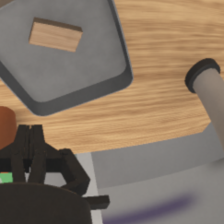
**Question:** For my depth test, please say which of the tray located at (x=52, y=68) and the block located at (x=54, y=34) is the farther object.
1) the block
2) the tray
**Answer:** 2)

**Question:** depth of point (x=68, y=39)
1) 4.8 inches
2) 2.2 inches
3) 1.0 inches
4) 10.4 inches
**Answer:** 4)

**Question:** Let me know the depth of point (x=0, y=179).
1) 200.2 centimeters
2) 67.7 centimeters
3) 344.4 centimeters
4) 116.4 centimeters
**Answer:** 4)

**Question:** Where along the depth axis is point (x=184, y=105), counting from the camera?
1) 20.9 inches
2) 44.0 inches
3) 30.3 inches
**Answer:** 1)

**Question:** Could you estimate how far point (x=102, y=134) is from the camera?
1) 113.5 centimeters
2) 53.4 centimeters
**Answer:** 2)

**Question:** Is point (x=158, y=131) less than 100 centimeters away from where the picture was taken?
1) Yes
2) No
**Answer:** 1)

